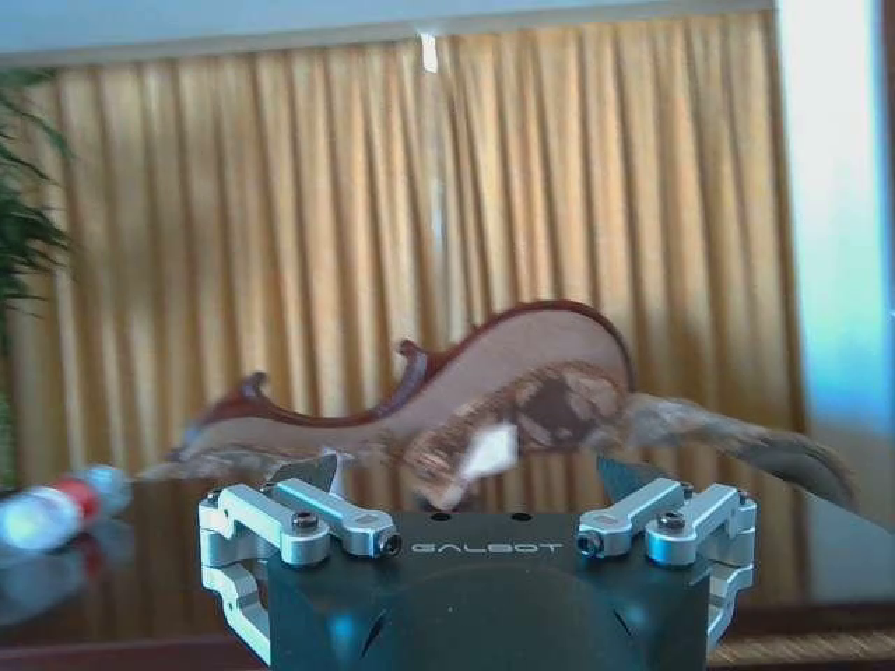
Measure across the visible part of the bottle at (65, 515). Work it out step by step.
Real size ~ 5.9 cm
Opposite edges: (54, 484), (73, 536)
Size in pixels = sqrt((73 - 54)**2 + (536 - 484)**2) = 55 px
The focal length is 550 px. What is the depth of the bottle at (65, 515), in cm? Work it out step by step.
Depth = focal length * real size / size in pixels = 550 * 5.9 / 55 = 59.0 cm
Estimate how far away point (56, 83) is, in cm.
249.3
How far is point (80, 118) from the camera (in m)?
2.52
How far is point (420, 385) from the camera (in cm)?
200.3
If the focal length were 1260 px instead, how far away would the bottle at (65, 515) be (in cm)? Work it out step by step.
Depth = focal length * real size / size in pixels = 1260 * 5.9 / 55 = 135.2 cm
